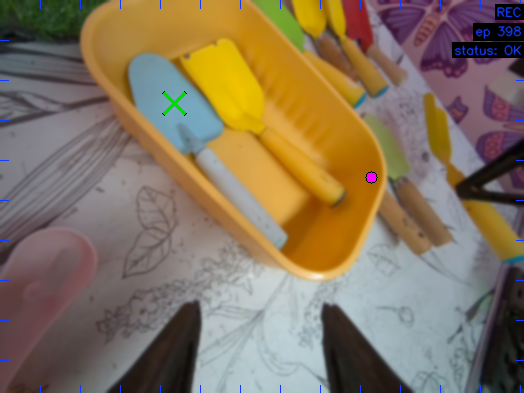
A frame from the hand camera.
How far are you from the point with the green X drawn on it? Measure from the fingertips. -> around 6.8 inches
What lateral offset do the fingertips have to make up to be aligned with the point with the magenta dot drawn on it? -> right 4.1 inches
